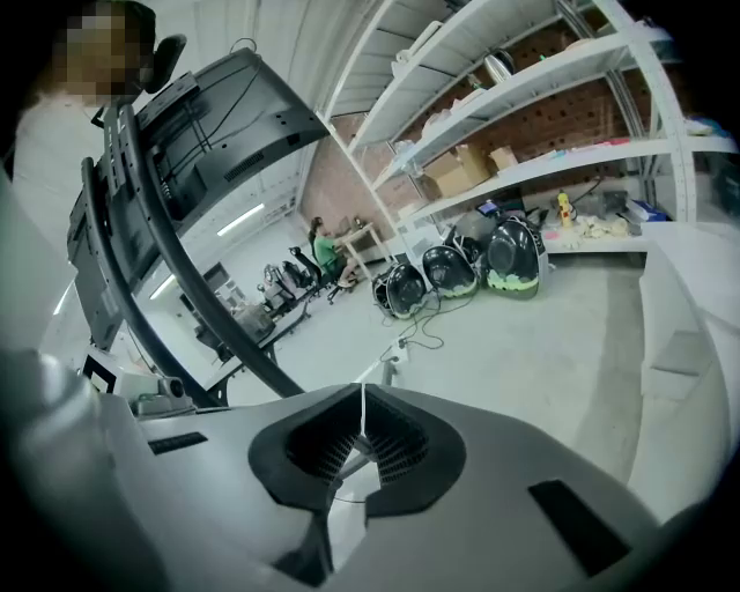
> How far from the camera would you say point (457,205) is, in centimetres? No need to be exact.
163
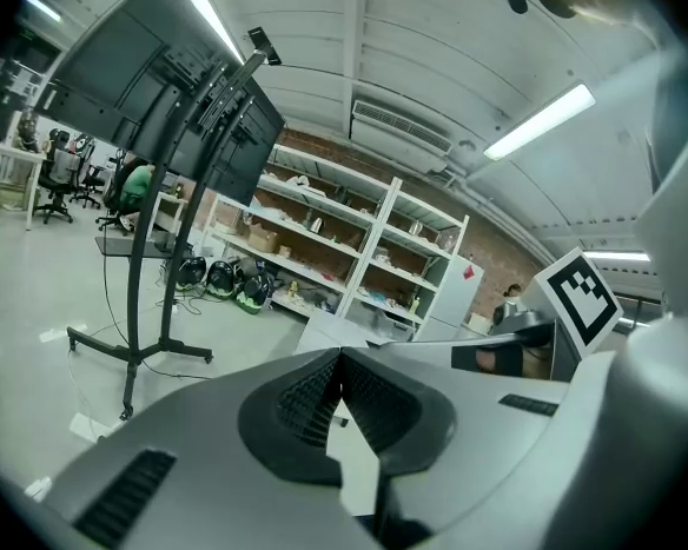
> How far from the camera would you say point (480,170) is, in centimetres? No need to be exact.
188
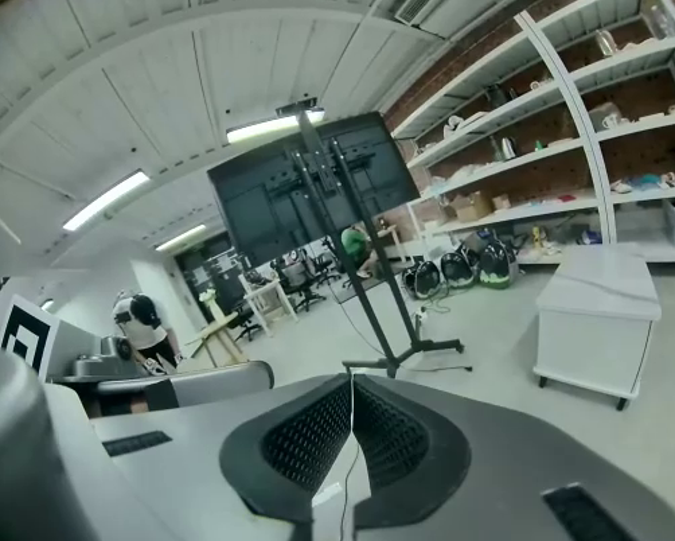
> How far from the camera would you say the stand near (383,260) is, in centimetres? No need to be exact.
118
